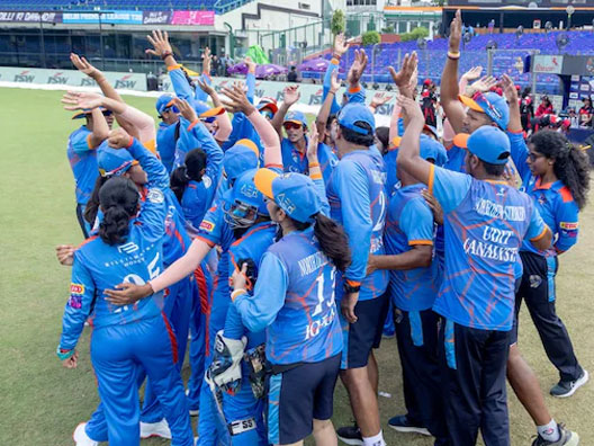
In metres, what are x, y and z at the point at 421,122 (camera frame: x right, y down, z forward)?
(0.80, -0.65, 3.54)

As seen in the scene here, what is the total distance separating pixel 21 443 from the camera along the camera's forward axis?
402 centimetres

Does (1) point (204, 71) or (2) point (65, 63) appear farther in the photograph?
(2) point (65, 63)

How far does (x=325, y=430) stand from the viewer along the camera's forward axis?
3.28 meters

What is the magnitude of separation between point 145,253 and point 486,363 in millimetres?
2288

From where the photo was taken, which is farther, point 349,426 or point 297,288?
point 349,426

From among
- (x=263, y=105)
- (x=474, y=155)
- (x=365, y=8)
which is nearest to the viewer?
(x=474, y=155)

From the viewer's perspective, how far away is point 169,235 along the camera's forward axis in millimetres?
4397

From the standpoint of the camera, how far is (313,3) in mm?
57631

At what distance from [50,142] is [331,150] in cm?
1281

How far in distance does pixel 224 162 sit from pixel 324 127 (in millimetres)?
2033

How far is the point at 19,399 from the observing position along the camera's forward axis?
14.9 ft

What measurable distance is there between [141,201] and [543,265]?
3.18 meters

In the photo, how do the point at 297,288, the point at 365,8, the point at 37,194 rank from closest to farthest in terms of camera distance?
1. the point at 297,288
2. the point at 37,194
3. the point at 365,8

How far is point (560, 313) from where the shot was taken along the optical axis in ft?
20.2

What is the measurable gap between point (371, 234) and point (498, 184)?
0.88 m

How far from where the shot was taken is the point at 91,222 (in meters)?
3.98

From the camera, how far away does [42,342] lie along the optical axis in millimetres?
5474

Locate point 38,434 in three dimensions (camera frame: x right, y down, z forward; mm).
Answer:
(-1909, 1561, 4115)

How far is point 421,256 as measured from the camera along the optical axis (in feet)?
12.2

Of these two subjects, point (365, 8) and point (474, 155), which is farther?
point (365, 8)

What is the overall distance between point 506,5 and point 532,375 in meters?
48.9

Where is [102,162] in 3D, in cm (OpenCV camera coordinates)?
(-138, -43, 395)
